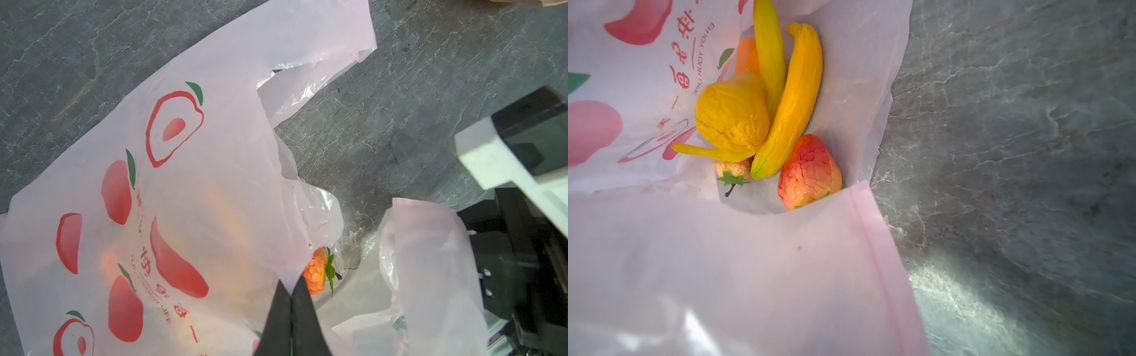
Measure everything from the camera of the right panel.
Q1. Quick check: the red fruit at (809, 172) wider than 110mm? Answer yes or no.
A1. no

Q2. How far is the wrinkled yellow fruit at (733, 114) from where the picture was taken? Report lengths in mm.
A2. 175

